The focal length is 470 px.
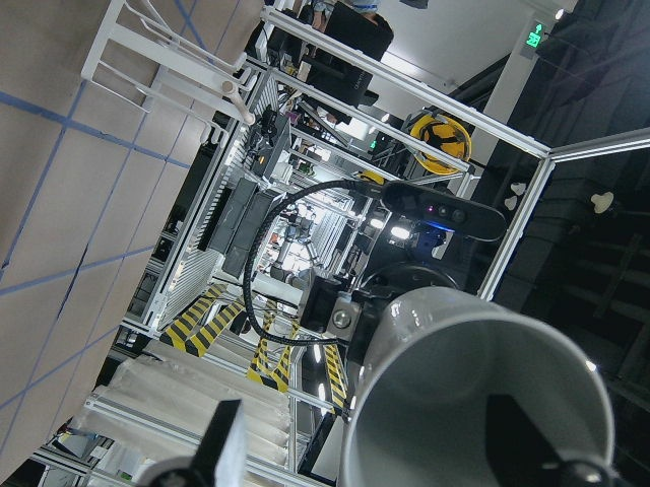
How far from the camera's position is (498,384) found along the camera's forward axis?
199 mm

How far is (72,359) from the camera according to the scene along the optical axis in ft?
3.44

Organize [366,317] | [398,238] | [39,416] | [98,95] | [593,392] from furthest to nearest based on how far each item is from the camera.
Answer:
[39,416] > [98,95] > [398,238] > [366,317] > [593,392]

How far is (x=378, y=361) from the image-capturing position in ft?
0.51

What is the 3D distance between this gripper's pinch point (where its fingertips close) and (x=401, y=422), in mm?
55

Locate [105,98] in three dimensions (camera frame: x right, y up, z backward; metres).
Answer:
(-0.311, 0.205, -0.658)

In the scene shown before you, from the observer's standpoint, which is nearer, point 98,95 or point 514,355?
point 514,355

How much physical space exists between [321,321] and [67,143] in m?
0.54

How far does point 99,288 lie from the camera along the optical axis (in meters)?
1.00

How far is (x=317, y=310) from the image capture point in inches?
9.25

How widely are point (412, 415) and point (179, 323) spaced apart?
6.640ft

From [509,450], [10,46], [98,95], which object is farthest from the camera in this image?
[98,95]

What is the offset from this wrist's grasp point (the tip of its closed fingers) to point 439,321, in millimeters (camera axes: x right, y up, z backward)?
(22, 34, 13)

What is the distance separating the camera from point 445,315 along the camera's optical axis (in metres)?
0.15

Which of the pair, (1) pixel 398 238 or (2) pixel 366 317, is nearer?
(2) pixel 366 317

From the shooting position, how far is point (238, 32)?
3.841ft

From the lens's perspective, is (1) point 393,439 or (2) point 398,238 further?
(2) point 398,238

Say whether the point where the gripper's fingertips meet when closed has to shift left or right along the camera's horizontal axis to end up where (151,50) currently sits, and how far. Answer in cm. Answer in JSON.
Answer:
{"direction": "left", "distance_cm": 22.7}

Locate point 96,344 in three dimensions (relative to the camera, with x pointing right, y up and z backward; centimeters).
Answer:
(-58.3, -25.1, -118.9)

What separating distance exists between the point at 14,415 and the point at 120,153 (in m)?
0.52

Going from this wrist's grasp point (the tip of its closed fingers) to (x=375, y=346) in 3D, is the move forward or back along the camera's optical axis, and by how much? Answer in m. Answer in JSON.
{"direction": "forward", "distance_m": 0.019}

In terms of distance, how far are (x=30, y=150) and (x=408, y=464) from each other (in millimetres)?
553

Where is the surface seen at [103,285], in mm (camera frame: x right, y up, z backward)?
(-488, -88, -1024)

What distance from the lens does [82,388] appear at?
1.24m

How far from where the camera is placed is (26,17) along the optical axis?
44.0cm

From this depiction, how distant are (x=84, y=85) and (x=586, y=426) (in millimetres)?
643

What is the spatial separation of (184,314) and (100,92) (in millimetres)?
1739
